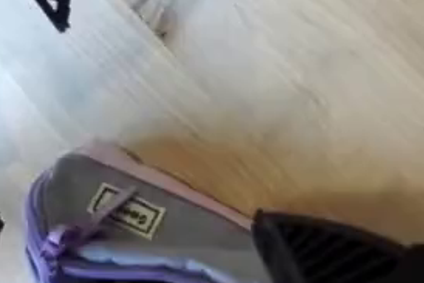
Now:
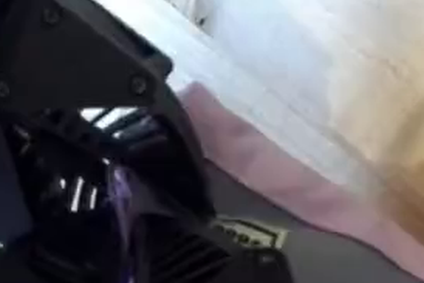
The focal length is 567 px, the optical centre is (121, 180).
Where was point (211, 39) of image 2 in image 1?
[168, 50]
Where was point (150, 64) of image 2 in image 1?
moved
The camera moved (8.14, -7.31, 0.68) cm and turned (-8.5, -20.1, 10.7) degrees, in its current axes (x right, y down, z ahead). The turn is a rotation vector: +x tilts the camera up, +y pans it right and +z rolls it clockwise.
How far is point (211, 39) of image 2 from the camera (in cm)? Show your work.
In image 1: (168, 50)
Lens distortion: small
Corrected for the turn = (168, 50) rotated by (8.5, 20.1, -10.7) degrees = (352, -87)
Parallax in x = 352 - 211 = 141 px
Pixels from centre = 352 - 121 = 231 px
Depth = (focal length * move right - pixels from centre * move ahead) / parallax = (567 * 8.14 - 231 * 0.68) / 141 = (4615.38 - 157.08) / 141 = 4458.3 / 141 = 31.6 cm
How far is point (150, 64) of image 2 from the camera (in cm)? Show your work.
In image 1: it moved, so can't triangulate
Estimated depth ~ 18.5 cm
